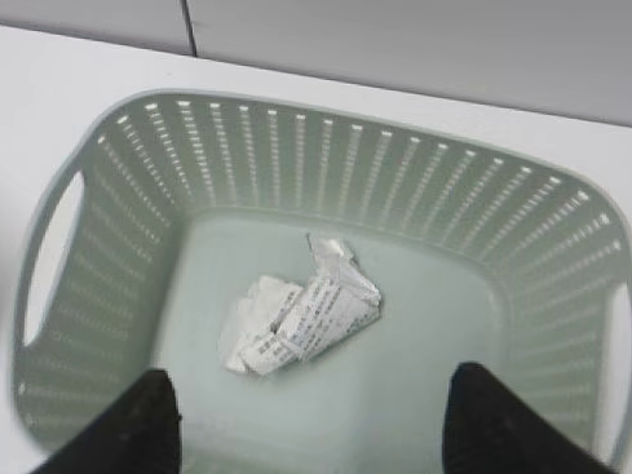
lateral correction for the basket at <101, 336>	left
remaining gripper advance to the basket at <101, 336>	127 mm
